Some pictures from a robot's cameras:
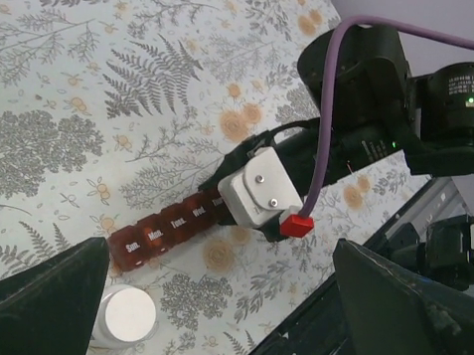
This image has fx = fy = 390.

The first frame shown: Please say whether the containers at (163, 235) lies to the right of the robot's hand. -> No.
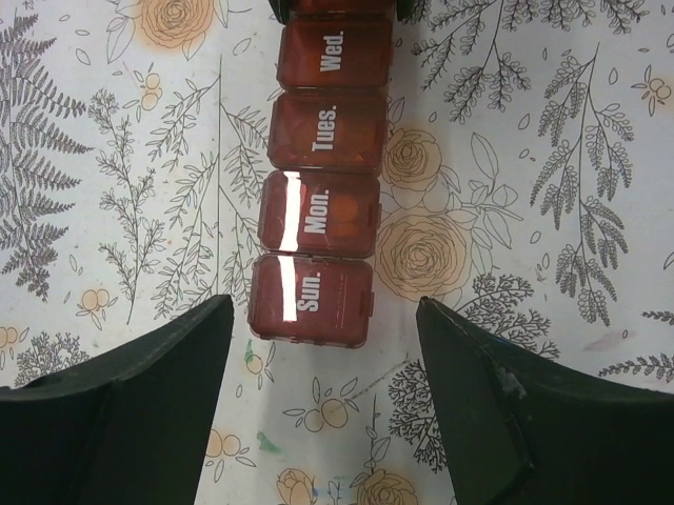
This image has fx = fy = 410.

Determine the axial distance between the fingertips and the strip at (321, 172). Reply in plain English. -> Looking down the gripper's axis, the fingertips are behind the strip at (321, 172) by 3.1 cm.
